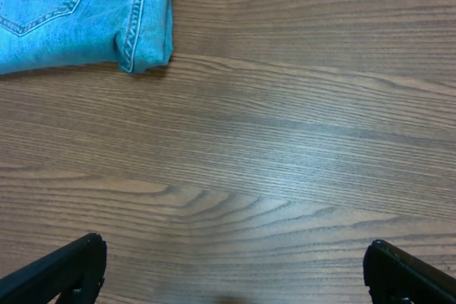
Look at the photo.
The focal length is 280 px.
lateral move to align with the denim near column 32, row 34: 21.3 cm to the left
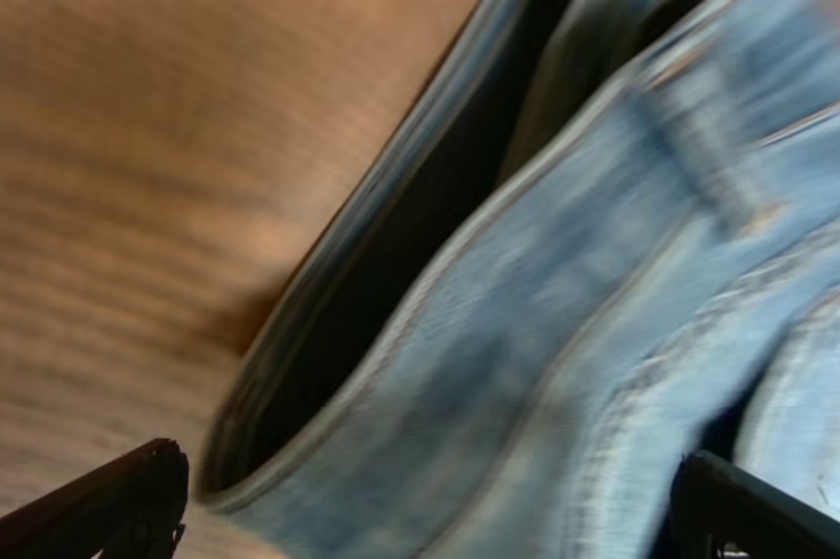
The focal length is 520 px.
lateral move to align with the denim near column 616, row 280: 4.1 cm to the right
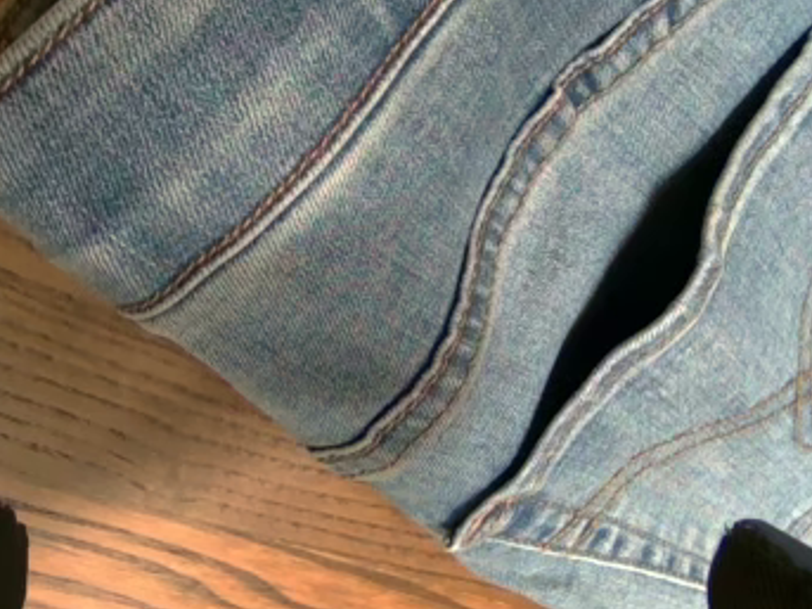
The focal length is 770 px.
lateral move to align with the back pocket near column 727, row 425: 8.4 cm to the right
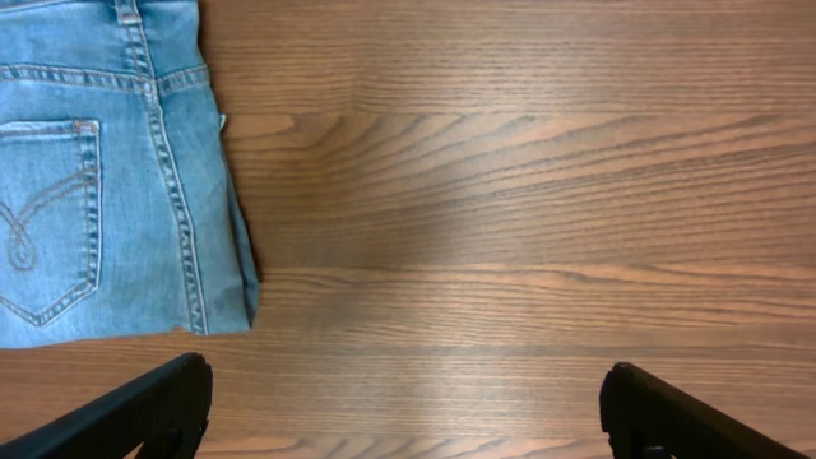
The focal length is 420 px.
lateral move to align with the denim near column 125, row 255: 20.0 cm to the left
